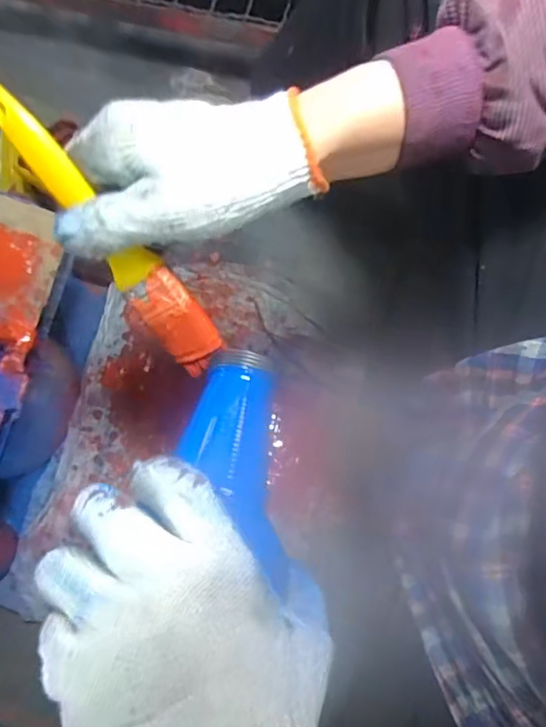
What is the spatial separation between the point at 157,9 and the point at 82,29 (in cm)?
19.1

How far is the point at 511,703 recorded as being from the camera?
30.7cm

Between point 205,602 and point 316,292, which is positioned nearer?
point 205,602

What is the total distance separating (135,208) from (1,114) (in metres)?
0.080

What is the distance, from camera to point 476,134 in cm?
28.5

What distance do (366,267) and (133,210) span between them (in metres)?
0.511

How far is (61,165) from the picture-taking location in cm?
28.6

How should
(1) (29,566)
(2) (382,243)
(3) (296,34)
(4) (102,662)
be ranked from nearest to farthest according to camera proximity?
(4) (102,662) → (3) (296,34) → (1) (29,566) → (2) (382,243)

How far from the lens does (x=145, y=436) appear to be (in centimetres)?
69.1

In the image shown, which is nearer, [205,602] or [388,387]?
[205,602]

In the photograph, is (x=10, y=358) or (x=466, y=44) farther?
(x=10, y=358)

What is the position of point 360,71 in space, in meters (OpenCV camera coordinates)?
(0.042, -0.137, 0.269)

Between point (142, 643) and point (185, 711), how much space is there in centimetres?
2.7

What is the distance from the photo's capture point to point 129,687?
18.2 cm

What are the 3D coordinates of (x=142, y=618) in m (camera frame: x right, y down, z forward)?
(-0.045, 0.089, 0.191)

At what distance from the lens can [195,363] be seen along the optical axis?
0.327m

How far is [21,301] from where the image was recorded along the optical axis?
1.676ft

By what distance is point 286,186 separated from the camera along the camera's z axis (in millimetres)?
264

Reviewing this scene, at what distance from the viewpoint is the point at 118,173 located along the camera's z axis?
275 millimetres

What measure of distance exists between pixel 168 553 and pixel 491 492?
206 millimetres

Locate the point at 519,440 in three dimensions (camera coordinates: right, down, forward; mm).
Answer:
(148, 47, 327)

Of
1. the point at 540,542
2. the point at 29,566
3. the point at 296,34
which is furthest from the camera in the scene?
the point at 29,566

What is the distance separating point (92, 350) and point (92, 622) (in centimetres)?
56.1
